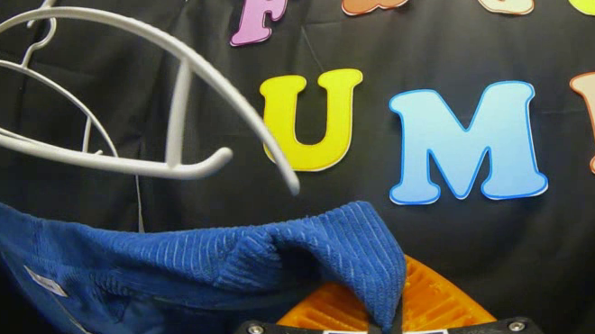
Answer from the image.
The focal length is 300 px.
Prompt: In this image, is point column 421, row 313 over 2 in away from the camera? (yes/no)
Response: Yes.

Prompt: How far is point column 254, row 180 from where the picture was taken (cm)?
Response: 77.7 cm.

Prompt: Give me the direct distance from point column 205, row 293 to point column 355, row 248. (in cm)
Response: 8.5 cm.

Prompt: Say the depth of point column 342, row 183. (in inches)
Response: 27.2 in.

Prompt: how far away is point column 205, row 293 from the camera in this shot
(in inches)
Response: 5.2 in.

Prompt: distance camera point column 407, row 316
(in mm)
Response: 87 mm.

